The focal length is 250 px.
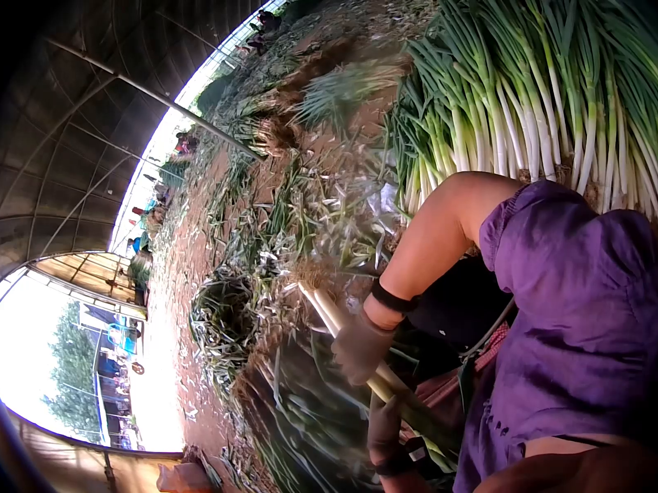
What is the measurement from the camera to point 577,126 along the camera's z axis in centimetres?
38.6

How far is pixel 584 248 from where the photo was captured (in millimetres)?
97

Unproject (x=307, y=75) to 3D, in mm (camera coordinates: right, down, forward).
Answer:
(-313, -2031, 2506)

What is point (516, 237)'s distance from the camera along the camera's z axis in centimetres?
16.3

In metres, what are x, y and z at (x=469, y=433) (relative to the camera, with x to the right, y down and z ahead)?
(0.214, 0.304, 0.276)

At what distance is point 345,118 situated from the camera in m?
1.987

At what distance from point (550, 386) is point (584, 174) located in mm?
699

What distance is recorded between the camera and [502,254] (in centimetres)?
18.1

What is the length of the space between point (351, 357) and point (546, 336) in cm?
29.1

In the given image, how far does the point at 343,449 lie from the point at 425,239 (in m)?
0.642

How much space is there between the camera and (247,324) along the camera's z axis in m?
1.956

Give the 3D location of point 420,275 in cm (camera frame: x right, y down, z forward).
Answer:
(11.5, 3.7, 30.3)

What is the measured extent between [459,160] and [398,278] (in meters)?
0.652

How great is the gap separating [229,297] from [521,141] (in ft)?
7.637

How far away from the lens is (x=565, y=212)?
12.6 centimetres

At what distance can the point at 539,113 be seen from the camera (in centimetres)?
44.6

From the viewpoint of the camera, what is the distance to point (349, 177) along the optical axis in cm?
166.8

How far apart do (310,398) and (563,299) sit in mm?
778
